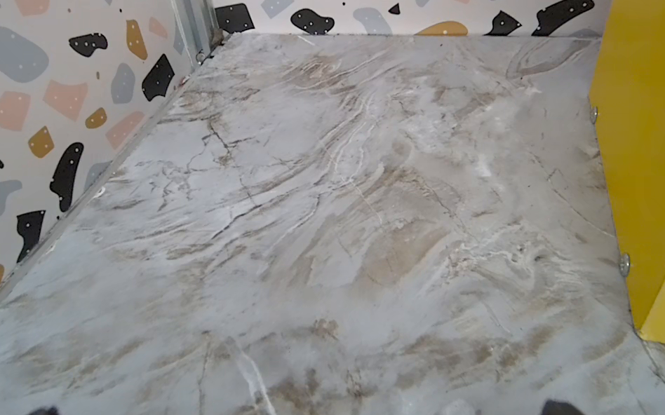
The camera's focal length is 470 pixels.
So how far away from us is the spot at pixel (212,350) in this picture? about 23.2 cm
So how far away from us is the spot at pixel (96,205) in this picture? about 31.6 cm
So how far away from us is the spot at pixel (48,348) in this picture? about 24.0 cm
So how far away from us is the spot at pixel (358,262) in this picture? about 26.3 cm
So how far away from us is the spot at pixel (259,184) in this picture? about 31.8 cm
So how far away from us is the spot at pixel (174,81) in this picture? about 51.9 cm
